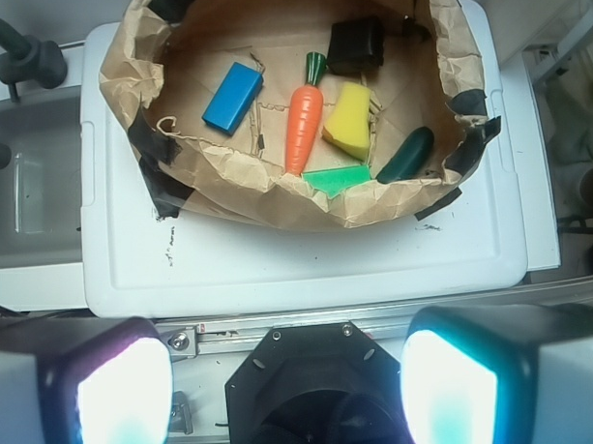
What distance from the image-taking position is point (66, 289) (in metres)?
0.287

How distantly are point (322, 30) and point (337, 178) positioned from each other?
0.148 metres

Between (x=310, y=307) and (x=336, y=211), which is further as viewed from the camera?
(x=310, y=307)

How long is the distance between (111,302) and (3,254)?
0.141 metres

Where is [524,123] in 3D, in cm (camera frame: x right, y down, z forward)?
(22.4, -9.7, 30.8)

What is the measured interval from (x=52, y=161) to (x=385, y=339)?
0.369 meters

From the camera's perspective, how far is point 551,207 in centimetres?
30.0

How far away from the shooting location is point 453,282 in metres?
0.291

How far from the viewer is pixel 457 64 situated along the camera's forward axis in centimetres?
20.2

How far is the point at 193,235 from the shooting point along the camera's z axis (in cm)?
28.5

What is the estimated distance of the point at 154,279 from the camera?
0.279 meters

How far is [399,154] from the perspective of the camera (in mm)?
285

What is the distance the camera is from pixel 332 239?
290 millimetres

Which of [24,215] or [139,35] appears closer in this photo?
[139,35]

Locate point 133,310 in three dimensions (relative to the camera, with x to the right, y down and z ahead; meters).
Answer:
(-0.147, 0.080, 0.276)

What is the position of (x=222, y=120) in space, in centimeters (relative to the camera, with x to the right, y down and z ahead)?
(-6.6, -9.0, 27.8)

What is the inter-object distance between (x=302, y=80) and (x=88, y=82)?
0.691 feet

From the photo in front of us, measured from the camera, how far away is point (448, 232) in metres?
0.296

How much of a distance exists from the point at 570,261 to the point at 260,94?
0.339 m

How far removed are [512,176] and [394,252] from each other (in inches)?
5.39

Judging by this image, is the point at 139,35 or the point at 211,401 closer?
the point at 139,35
